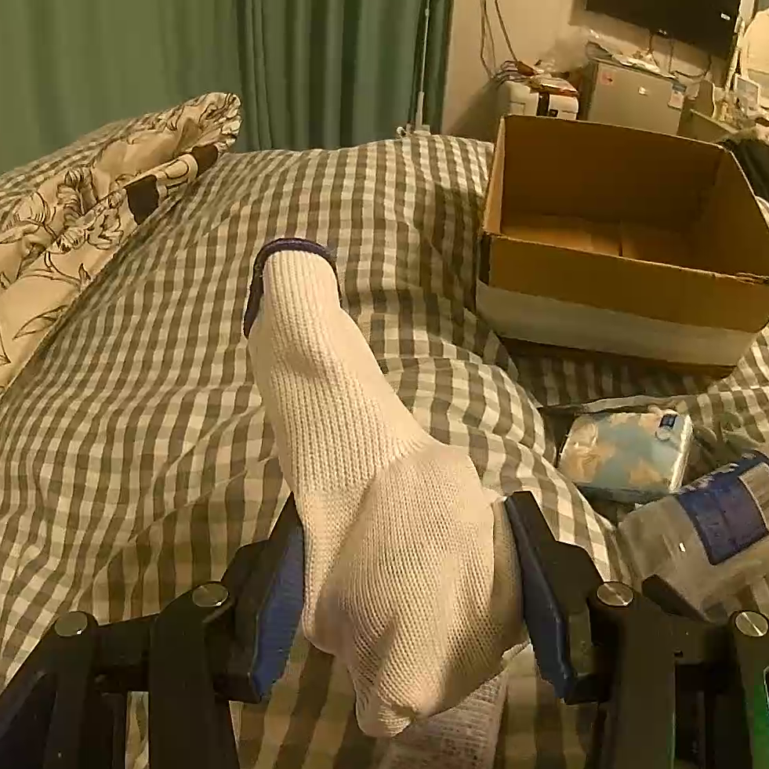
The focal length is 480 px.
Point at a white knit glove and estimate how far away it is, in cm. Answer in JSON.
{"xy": [374, 473], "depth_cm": 11.0}
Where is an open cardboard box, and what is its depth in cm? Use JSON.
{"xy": [625, 237], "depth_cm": 42.1}
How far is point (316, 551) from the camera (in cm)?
10.0
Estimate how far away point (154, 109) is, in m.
1.155
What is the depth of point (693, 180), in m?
0.365
